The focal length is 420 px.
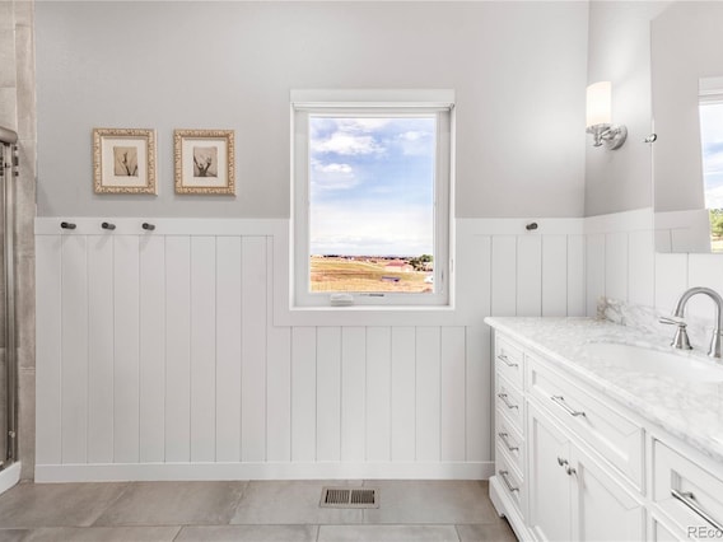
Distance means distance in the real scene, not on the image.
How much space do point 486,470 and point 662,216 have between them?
145 cm

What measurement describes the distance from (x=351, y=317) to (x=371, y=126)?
40.4 inches

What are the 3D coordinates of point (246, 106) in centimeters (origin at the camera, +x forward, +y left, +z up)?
(213, 59, 84)

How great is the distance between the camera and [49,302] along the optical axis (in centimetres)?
213

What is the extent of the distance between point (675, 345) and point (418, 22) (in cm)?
185

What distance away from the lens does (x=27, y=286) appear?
2.13 metres

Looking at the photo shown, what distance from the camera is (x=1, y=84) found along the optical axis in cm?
211

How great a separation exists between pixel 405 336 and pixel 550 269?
0.83m

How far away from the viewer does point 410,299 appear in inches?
90.0

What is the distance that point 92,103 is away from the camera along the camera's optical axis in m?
2.11

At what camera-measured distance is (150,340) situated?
215cm

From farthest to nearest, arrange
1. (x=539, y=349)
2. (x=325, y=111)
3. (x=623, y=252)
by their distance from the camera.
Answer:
(x=325, y=111) → (x=623, y=252) → (x=539, y=349)

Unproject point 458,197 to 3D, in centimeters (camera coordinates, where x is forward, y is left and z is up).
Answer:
(217, -51, 38)

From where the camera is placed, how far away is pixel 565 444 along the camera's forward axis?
133 centimetres

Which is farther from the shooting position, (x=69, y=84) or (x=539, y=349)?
(x=69, y=84)

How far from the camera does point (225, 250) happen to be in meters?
2.15

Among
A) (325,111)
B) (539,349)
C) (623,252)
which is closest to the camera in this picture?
(539,349)

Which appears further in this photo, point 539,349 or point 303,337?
point 303,337

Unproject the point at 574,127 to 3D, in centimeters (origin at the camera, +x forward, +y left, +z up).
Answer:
(216, -110, 74)

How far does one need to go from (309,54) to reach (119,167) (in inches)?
44.3

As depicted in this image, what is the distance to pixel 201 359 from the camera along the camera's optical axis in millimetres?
2160

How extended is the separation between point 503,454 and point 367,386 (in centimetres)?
71

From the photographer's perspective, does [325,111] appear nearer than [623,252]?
No
